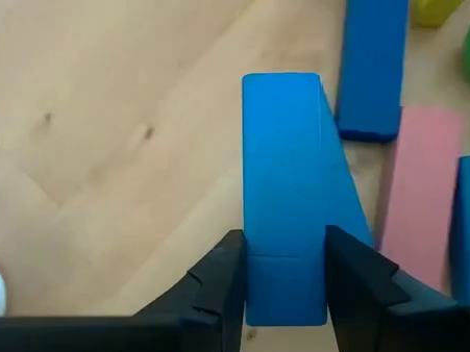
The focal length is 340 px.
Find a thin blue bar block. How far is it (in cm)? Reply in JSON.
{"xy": [299, 192], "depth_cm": 9.8}
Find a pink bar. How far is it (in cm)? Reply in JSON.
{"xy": [420, 173], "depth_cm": 13.4}
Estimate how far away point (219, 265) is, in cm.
8.0
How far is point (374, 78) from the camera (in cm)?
14.1
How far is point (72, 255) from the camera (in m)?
0.15
